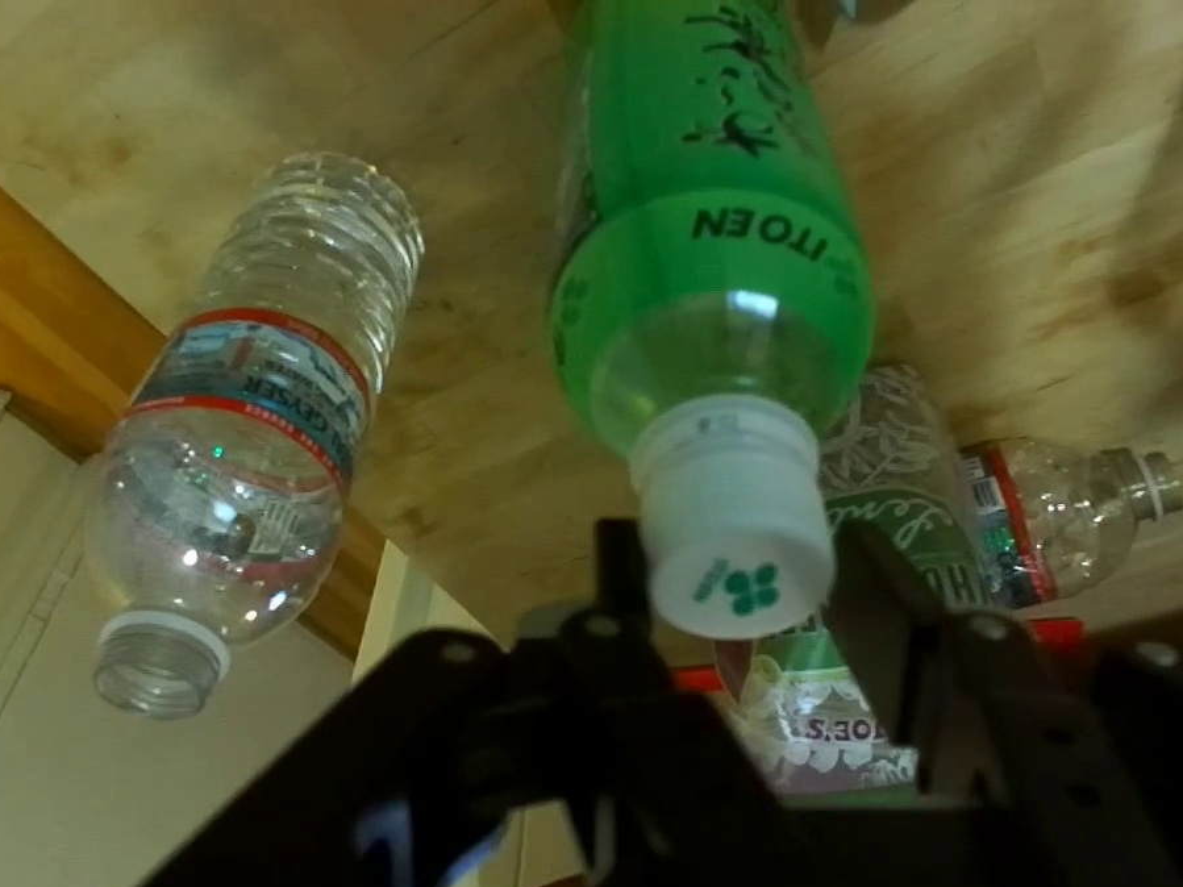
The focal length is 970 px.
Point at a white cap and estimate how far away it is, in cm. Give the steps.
Position in the image: (725, 456)
Opposite edges: (716, 395), (748, 638)
Span in pixels = √((748 − 716)² + (638 − 395)²) = 245 px
Real span ≈ 4.0 cm
Distance = focal length × real span ÷ span in pixels = 970 × 4.0 ÷ 245 = 15.8 cm
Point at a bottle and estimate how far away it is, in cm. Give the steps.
Position in the image: (228, 458)
Opposite edges: (131, 403), (352, 467)
Span in pixels = √((352 − 131)² + (467 − 403)²) = 230 px
Real span ≈ 5.6 cm
Distance = focal length × real span ÷ span in pixels = 970 × 5.6 ÷ 230 = 23.6 cm
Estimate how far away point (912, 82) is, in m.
0.304
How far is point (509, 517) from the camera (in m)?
0.457
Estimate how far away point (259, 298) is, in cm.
26.4
